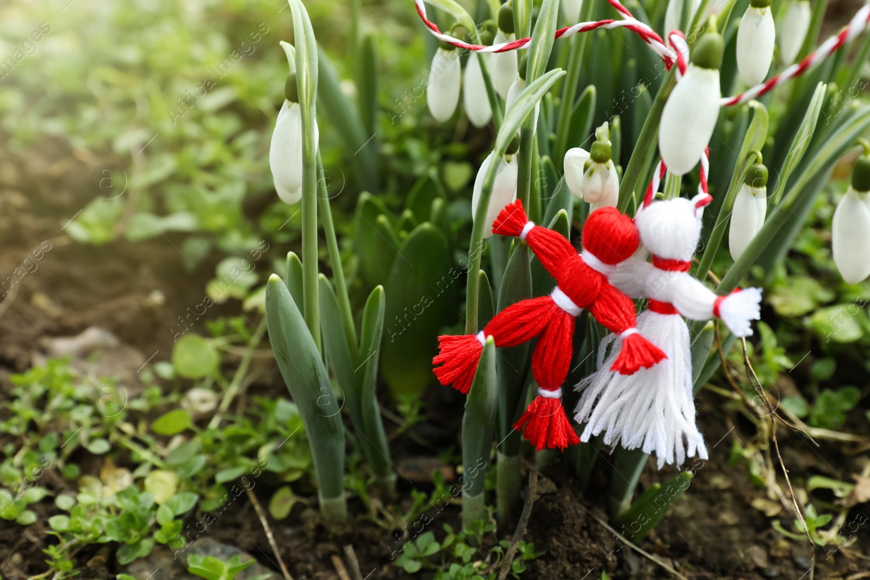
[request] The white yarn doll seen at <671, 298> and the point at <204, 362>: which is further from the camera?
[reply] the point at <204, 362>
[request] Given 0.72 m, is the green stem seen at <337, 264> nearer the camera than that?
[reply] yes
[request] I'd like the distance from the camera to the point at <535, 315>. Measure in m.
[reply] 0.278 m
[request] Camera distance of the red yarn doll seen at <558, 317> in m?
[reply] 0.277 m
[request] Which one is deeper in the image, the point at <189, 394> or the point at <675, 231>?
[reply] the point at <189, 394>
